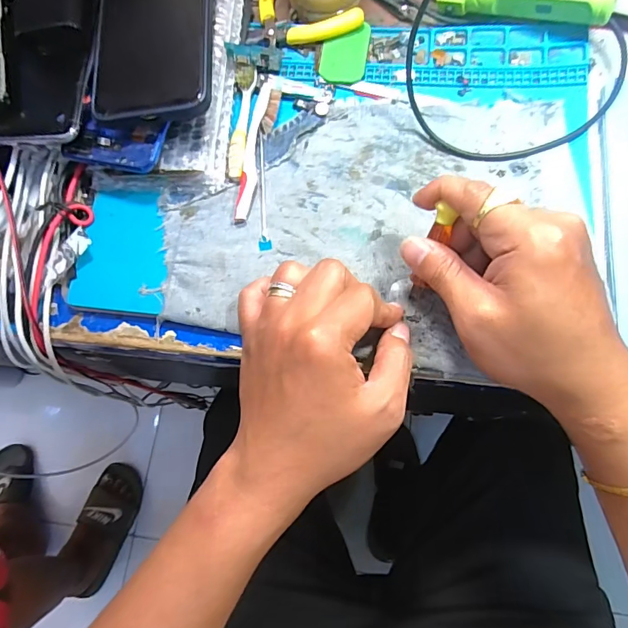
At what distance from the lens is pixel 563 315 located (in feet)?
0.67

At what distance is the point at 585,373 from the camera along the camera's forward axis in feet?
0.69

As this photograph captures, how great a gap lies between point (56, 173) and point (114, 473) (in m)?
0.90

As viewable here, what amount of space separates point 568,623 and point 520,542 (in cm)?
7.0

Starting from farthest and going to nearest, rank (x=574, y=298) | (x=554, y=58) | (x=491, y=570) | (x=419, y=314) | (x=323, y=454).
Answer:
(x=491, y=570)
(x=554, y=58)
(x=419, y=314)
(x=323, y=454)
(x=574, y=298)

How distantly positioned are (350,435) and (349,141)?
0.21 metres

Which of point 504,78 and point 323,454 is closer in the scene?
point 323,454

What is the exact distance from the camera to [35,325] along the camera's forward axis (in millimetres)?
299

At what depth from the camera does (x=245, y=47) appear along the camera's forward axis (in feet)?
1.08

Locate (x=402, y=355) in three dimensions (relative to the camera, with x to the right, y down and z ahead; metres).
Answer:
(0.051, 0.024, 0.249)

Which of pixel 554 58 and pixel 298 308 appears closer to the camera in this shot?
pixel 298 308

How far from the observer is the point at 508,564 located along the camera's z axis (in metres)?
0.43

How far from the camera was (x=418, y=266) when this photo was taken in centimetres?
25.3

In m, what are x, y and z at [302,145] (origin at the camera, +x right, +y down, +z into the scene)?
(-0.009, -0.124, 0.322)

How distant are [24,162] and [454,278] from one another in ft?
1.04

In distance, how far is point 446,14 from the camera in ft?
1.11

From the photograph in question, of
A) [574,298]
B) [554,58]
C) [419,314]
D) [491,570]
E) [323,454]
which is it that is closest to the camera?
[574,298]

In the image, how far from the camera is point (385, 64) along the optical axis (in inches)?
13.16

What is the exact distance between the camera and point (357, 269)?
0.29m

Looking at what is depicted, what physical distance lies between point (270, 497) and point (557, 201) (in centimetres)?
26.1

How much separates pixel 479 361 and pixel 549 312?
0.144 ft

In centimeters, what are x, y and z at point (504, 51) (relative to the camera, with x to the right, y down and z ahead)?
(14.4, -19.8, 32.8)

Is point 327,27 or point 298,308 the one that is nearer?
point 298,308
